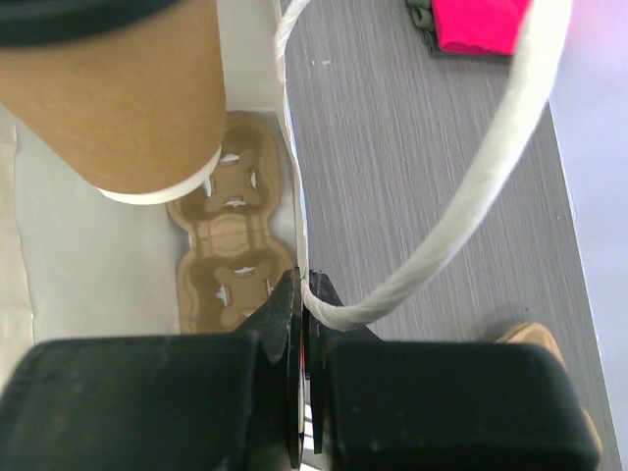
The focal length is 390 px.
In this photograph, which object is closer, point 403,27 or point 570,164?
point 403,27

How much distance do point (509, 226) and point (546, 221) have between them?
2.78 inches

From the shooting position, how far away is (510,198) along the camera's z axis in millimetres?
551

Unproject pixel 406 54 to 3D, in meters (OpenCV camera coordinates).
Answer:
(0.125, -0.247, 0.522)

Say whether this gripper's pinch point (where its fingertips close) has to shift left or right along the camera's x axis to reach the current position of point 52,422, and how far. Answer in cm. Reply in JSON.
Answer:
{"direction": "left", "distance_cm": 1.8}

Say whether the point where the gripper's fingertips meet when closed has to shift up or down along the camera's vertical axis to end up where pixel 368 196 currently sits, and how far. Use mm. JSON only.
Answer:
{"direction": "up", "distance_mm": 66}

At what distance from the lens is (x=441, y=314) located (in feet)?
1.617

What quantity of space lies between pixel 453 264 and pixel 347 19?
351 mm

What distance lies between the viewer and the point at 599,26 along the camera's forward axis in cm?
51.8

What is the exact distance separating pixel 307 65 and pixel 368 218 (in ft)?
0.669

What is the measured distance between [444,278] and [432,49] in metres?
0.315

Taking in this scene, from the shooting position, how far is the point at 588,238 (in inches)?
22.30

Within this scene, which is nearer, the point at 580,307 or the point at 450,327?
the point at 450,327

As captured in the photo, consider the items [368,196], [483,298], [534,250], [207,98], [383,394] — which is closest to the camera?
[383,394]

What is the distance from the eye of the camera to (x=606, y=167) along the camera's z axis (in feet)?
1.736

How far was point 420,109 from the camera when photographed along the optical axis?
1.703ft

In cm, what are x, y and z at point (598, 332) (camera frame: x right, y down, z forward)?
(42.3, 14.5, 56.9)

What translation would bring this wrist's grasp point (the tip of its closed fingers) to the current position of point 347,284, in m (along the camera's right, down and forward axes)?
(0.041, 0.040, 0.308)

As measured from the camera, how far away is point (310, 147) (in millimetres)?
462

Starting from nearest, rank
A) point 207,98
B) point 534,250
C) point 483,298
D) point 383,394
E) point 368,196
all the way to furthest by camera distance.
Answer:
point 383,394 < point 207,98 < point 368,196 < point 483,298 < point 534,250

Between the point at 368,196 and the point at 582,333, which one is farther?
the point at 582,333

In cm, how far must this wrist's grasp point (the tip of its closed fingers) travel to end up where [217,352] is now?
11.6

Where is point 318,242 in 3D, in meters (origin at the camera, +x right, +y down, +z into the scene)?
(0.003, 0.009, 0.452)

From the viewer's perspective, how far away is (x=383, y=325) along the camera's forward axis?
466mm

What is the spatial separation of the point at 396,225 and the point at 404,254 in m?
0.039

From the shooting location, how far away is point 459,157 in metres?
0.531

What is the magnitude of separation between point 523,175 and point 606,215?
0.124 meters
